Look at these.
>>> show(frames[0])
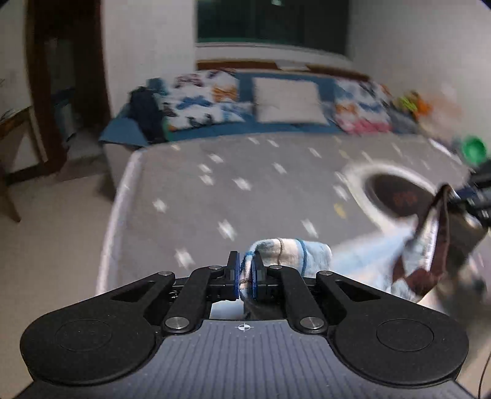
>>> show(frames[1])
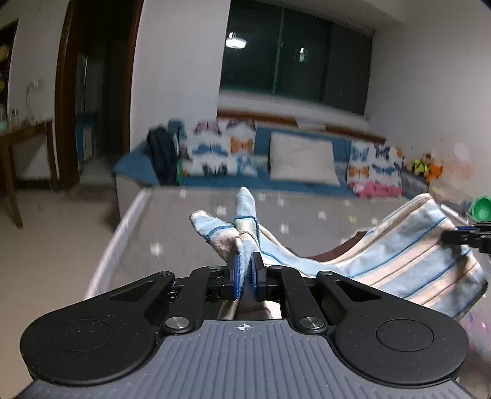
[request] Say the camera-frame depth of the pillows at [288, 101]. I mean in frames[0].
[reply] 1.71 m
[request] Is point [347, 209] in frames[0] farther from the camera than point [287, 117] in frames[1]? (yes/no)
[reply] no
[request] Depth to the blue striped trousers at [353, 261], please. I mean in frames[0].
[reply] 0.27 m
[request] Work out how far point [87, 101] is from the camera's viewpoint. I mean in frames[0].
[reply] 2.58 m
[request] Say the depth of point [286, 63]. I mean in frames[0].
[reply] 1.96 m
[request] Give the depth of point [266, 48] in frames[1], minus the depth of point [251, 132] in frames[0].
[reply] 0.76 m
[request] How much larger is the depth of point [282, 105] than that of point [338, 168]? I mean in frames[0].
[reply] 1.22 m
